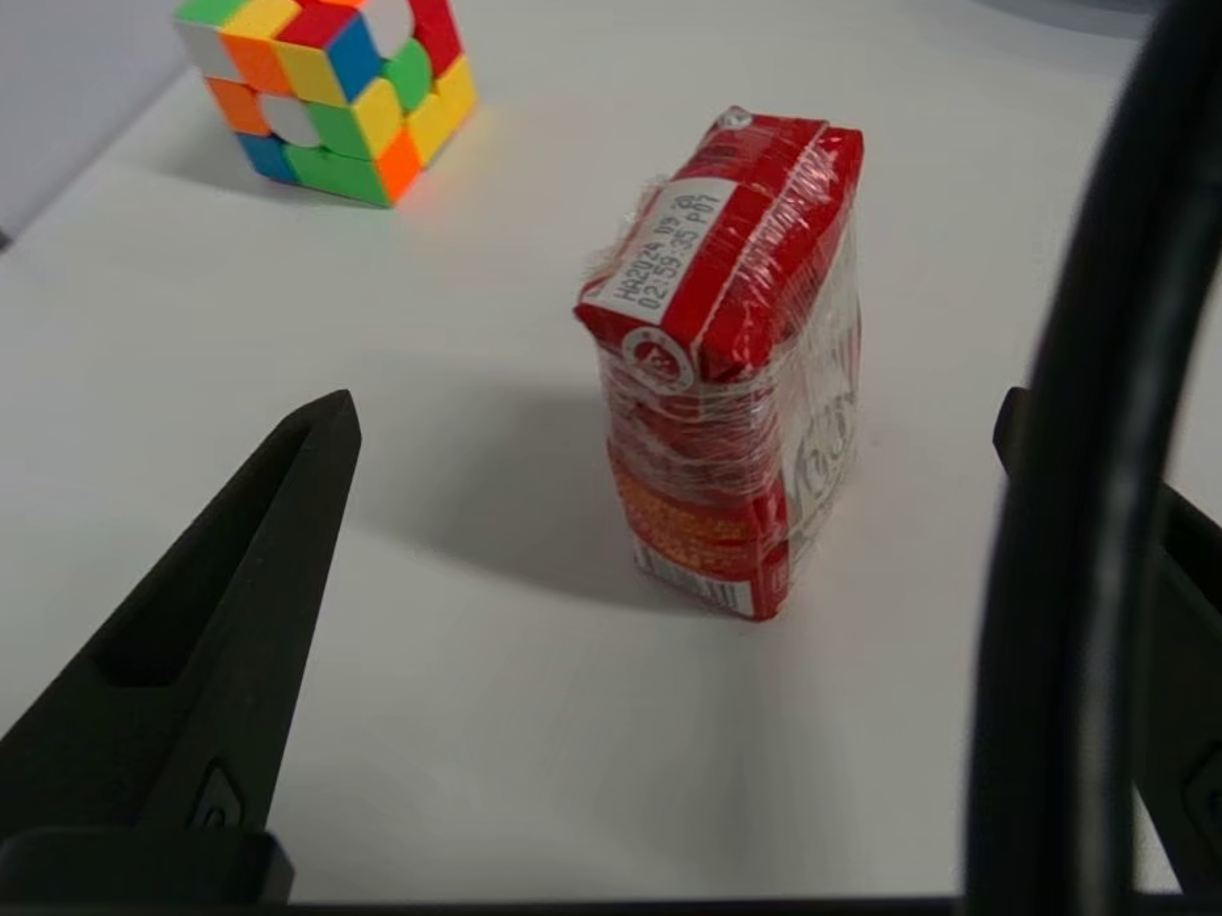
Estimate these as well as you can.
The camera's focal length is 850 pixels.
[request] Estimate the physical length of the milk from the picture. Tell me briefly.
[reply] I'd guess 3.7 inches.
